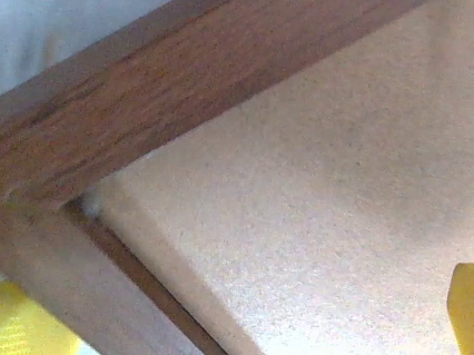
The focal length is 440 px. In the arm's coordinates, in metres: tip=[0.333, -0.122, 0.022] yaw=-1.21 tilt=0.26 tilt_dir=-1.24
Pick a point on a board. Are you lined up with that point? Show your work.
Board: at (377, 191)
Spot straight below the gripper: (254, 253)
Error right in the image ≈ 0.030 m
Error up in the image ≈ 0.012 m
Image right, in the arm's axes = (cos(yaw), sin(yaw)) = (cos(-1.21), sin(-1.21)) = (0.353, -0.936)
Image up, in the arm's axes = (-sin(yaw), cos(yaw)) = (0.936, 0.353)
Move = error right · image right + error up · image up = 0.030 · (0.353, -0.936) + 0.012 · (0.936, 0.353) = (0.022, -0.024) m
Target = tip + move = (0.333, -0.122) + (0.022, -0.024) = (0.355, -0.146) m
Length of the move = √(0.022² + (-0.024)²) = 0.033 m
Lined up (within 0.02 m)? 0.033 ≥ 0.02, so no
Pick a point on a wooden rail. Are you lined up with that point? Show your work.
Wooden rail: at (234, 57)
Spot straight below the gripper: (254, 253)
Error right in the image ≈ -0.005 m
Error up in the image ≈ 0.052 m
Image right, in the arm's axes = (cos(yaw), sin(yaw)) = (cos(-1.21), sin(-1.21)) = (0.353, -0.936)
Image up, in the arm's axes = (-sin(yaw), cos(yaw)) = (0.936, 0.353)
Move = error right · image right + error up · image up = -0.005 · (0.353, -0.936) + 0.052 · (0.936, 0.353) = (0.047, 0.023) m
Target = tip + move = (0.333, -0.122) + (0.047, 0.023) = (0.380, -0.099) m
Length of the move = √(0.047² + 0.023²) = 0.052 m
Lined up (within 0.02 m)? 0.052 ≥ 0.02, so no
